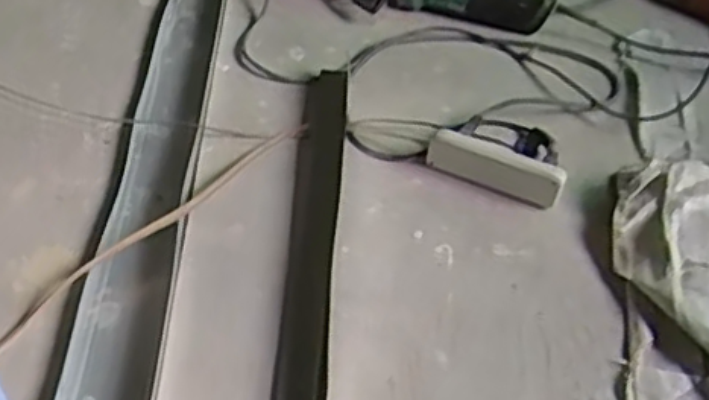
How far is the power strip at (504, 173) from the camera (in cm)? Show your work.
Endpoints: (429, 141), (561, 191)
Real size ≈ 15.8 cm
Size in pixels = √((561 − 429)² + (191 − 141)²) = 141 px
Focal length ≈ 850 px
Distance = focal length × real size / size in pixels = 850 × 15.8 / 141 = 95.2 cm
